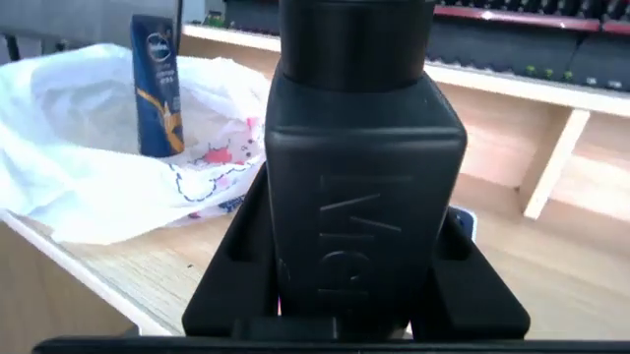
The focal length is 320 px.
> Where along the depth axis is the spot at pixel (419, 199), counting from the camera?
Depth: 0.063 m.
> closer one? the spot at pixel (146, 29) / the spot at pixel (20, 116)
That would be the spot at pixel (20, 116).
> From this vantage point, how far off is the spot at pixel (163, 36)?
Maybe 0.397 m.
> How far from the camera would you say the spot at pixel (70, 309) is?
Roughly 1.005 m from the viewpoint.
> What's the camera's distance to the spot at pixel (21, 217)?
Its depth is about 0.321 m.
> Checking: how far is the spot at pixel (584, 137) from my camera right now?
About 0.451 m.
